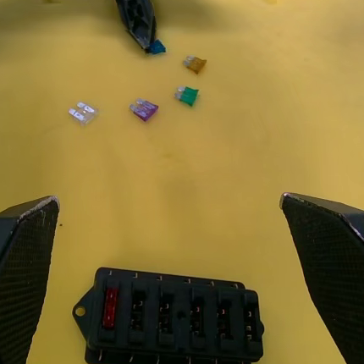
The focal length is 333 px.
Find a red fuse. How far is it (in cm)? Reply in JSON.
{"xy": [111, 306], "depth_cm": 17.0}
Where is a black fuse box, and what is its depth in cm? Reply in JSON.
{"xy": [171, 319], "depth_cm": 17.0}
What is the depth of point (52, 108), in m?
0.260
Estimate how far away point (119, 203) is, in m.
0.224
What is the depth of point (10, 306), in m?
0.067
